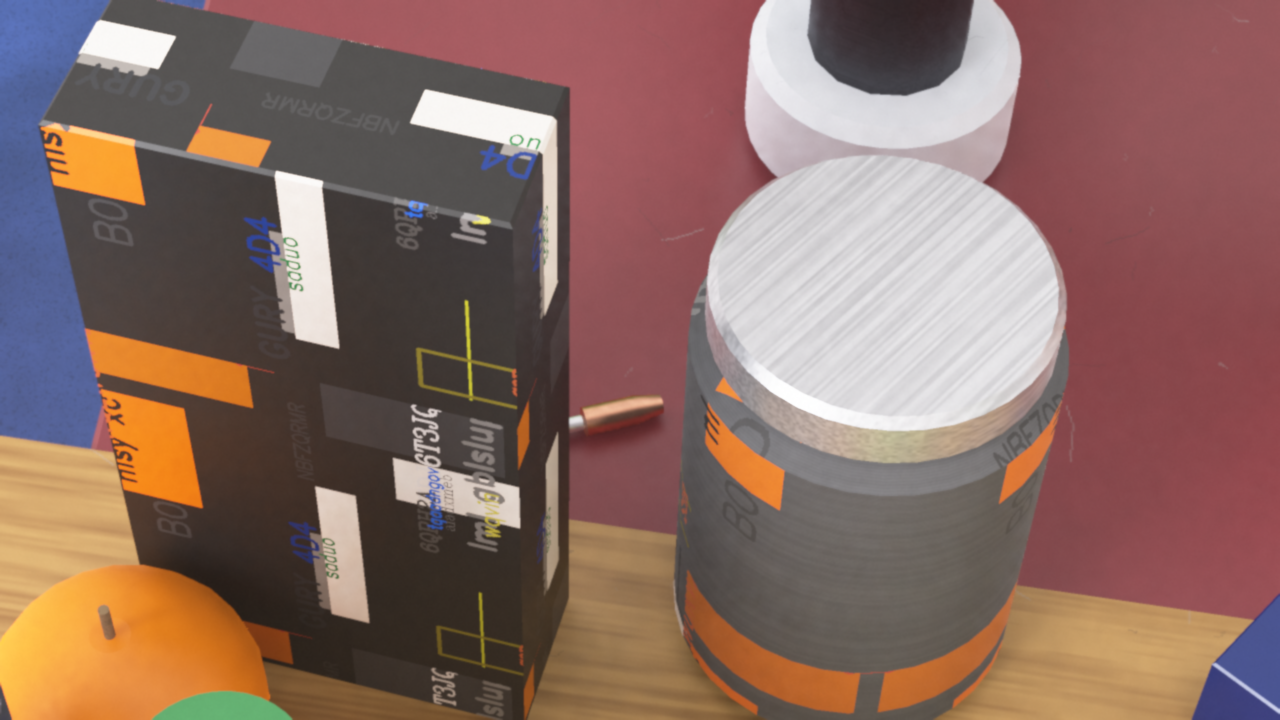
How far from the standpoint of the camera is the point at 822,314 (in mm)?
534

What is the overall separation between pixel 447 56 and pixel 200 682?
25.3 cm

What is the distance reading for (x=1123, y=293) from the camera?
702 mm

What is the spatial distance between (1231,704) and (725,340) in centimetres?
16.2

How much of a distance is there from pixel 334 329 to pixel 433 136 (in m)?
0.049

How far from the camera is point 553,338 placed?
0.537 meters

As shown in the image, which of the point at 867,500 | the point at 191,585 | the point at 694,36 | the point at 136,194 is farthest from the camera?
the point at 694,36

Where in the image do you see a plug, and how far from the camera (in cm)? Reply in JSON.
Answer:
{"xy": [616, 414], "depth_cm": 66.4}

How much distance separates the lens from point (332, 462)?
1.798 ft

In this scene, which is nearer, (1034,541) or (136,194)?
(136,194)

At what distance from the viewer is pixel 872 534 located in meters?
0.541

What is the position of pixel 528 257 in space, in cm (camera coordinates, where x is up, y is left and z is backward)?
(2.0, 2.1, -49.3)

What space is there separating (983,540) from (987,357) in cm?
4.8

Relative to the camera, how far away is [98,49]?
49.8 centimetres

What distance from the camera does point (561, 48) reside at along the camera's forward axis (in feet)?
2.479

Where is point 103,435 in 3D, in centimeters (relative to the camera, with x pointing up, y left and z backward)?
(-1.9, 13.8, -66.5)

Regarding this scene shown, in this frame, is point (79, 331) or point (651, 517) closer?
point (651, 517)

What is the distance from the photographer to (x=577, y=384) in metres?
0.678
